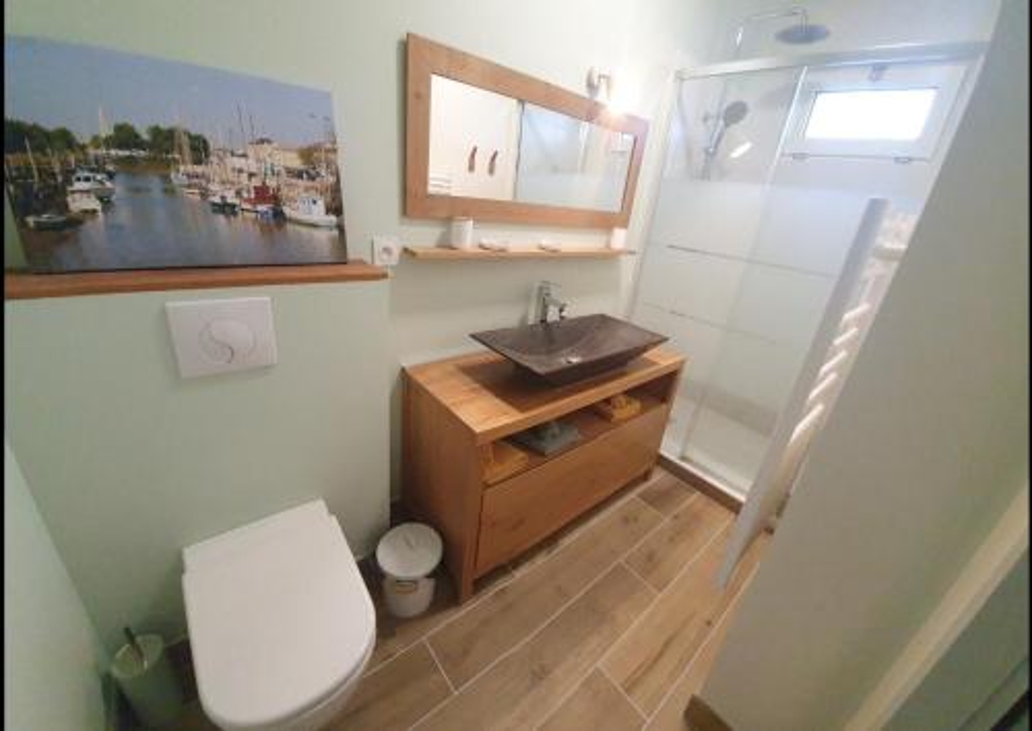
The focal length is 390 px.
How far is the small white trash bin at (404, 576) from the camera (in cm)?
131.0
